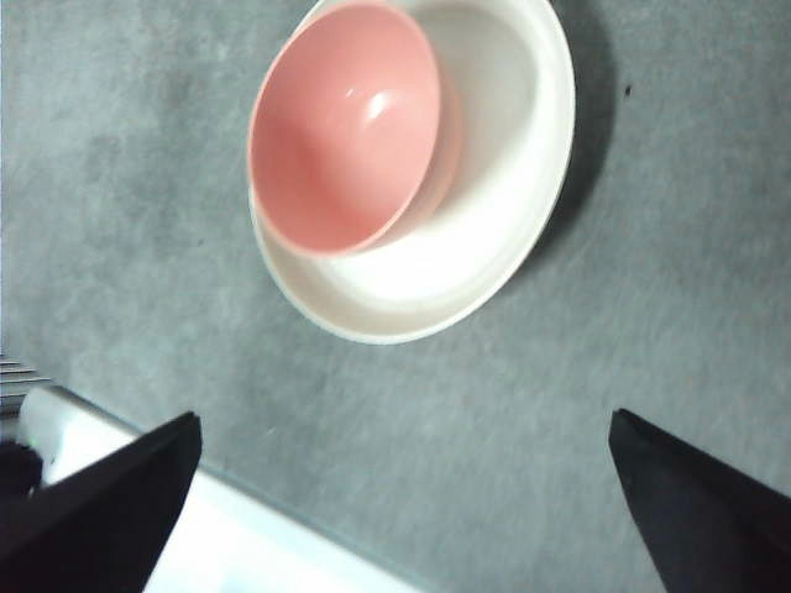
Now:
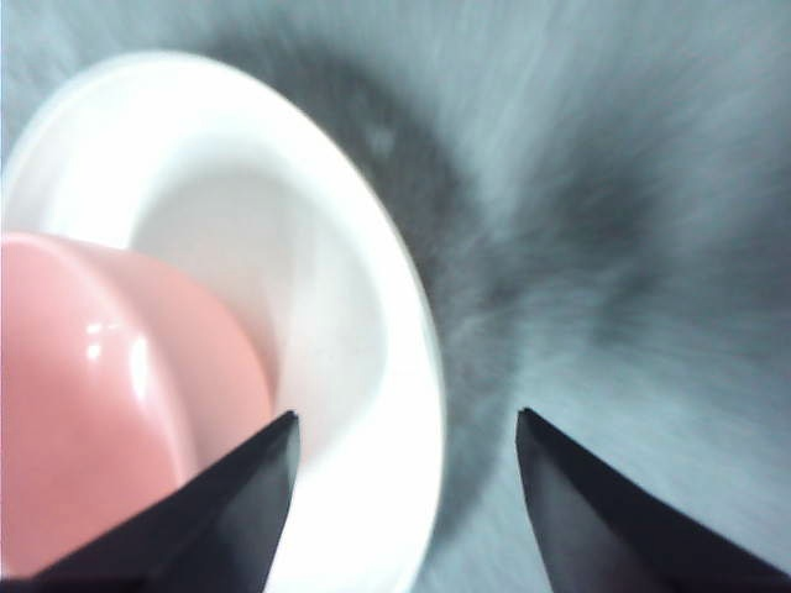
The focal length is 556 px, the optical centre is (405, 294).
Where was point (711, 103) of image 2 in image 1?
out of view
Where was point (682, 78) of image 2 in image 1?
out of view
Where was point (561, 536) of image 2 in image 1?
on the gripper
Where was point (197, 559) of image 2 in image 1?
on the gripper
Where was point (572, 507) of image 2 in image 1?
on the gripper
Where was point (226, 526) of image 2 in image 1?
on the gripper
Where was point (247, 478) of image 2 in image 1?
on the gripper
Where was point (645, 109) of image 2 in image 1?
out of view
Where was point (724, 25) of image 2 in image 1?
out of view
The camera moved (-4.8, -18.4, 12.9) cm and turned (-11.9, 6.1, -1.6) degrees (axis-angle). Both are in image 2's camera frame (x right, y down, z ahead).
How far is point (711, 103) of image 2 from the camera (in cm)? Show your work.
Match in image 1: out of view, so can't triangulate
Depth by eye: about 12.0 cm
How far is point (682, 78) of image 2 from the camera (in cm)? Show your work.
Match in image 1: out of view, so can't triangulate
Depth by eye: about 12.1 cm
